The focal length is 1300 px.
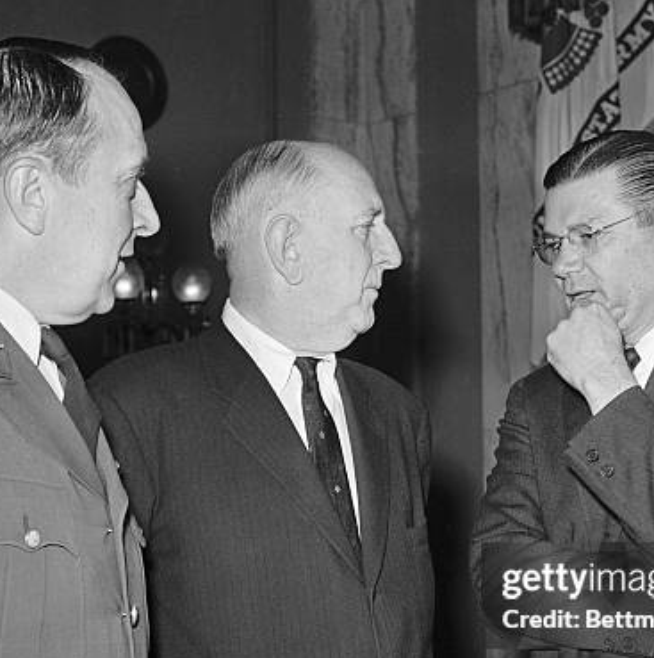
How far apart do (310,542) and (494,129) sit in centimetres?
378

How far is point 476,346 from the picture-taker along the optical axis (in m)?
5.48

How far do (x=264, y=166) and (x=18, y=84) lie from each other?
684 millimetres

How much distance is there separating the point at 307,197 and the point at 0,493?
90 cm

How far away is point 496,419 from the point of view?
5.24 m

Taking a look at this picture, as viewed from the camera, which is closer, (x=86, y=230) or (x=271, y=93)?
(x=86, y=230)

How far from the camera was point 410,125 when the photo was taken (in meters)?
5.79

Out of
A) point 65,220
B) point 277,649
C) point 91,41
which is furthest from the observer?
point 91,41

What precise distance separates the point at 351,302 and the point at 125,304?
129 inches

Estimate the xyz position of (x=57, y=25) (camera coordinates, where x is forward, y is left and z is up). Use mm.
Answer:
(5403, 1082, 1217)

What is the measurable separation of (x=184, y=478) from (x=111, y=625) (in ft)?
1.70

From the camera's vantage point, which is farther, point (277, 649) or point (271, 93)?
point (271, 93)

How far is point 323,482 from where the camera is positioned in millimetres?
2005

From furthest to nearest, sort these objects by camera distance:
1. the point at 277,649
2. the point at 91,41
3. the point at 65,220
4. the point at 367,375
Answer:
the point at 91,41
the point at 367,375
the point at 277,649
the point at 65,220

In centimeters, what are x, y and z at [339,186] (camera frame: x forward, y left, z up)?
(213, -2, 23)

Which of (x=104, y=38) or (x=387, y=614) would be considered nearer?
(x=387, y=614)

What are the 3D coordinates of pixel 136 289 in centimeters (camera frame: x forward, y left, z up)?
(508, 73, 15)

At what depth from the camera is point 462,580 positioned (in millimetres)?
5384

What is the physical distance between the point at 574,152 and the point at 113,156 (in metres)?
0.85

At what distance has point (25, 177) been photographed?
1.51m

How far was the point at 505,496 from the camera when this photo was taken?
82.2 inches

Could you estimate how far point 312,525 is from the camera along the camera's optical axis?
194 cm

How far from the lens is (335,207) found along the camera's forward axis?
2112 millimetres
